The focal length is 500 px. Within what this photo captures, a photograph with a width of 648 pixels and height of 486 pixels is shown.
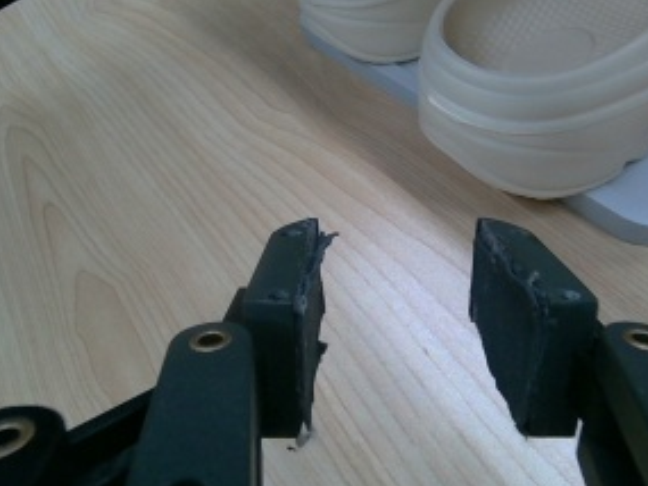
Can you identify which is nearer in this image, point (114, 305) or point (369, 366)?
point (369, 366)

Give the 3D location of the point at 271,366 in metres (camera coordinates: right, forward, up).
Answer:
(-0.008, 0.077, -0.019)

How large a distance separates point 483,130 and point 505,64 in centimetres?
4.5

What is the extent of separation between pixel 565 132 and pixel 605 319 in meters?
0.067

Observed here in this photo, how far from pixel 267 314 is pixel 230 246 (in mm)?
158

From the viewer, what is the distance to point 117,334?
219 millimetres

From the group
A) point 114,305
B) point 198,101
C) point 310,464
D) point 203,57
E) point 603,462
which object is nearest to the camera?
point 603,462

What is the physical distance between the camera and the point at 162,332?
21.4 centimetres

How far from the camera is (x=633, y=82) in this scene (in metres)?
0.147

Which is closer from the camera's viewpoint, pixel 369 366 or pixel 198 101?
pixel 369 366

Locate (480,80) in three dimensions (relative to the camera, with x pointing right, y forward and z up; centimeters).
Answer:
(5.0, 15.3, 5.2)

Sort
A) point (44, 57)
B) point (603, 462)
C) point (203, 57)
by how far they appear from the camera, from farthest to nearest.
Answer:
point (44, 57)
point (203, 57)
point (603, 462)

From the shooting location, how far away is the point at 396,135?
23.8 cm

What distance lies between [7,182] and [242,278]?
17.6 cm

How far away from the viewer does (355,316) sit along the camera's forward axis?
0.633ft

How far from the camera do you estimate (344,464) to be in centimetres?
16.6

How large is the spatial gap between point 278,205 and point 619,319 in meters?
0.149

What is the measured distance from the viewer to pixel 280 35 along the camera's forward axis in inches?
12.11

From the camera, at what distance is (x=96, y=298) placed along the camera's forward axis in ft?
0.766

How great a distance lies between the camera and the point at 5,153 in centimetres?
31.5

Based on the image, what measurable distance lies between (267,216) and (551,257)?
0.538 ft

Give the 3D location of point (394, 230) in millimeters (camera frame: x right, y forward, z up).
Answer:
(30, 209, 5)

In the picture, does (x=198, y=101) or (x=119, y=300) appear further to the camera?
(x=198, y=101)
